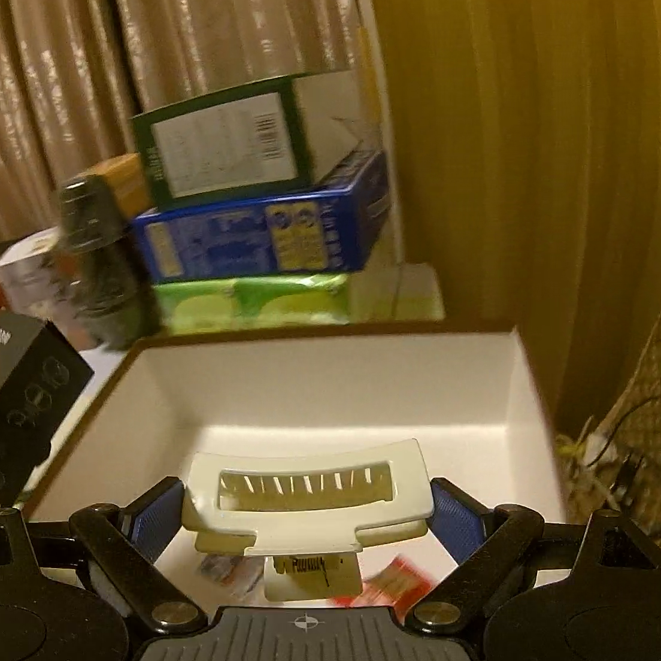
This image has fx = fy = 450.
(1) How long would the white clip be if I held it up to a ruler (metres)? Just the number.
Solution: 0.075
(2) Guess how far the white clip is from the lens. (Unit: metres) Just the number.
Solution: 0.136
(3) How far off is the white tray from whoever took this picture (metres)? Just the number.
Solution: 0.290
